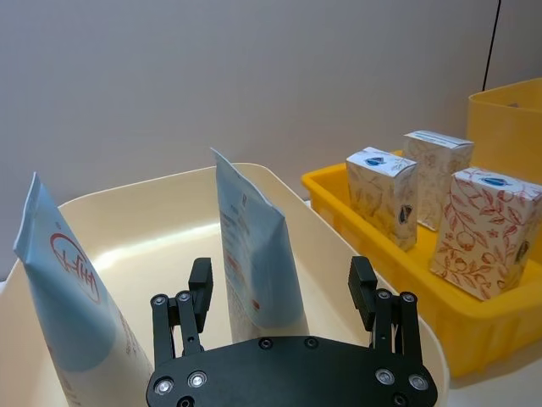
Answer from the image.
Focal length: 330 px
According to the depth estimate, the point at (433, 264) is 31.1 centimetres from the camera.
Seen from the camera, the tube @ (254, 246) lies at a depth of 14.3 centimetres.
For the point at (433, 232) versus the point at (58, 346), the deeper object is the point at (433, 232).
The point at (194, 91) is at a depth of 36.9 centimetres.
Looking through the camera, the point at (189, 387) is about 11.0 centimetres away.
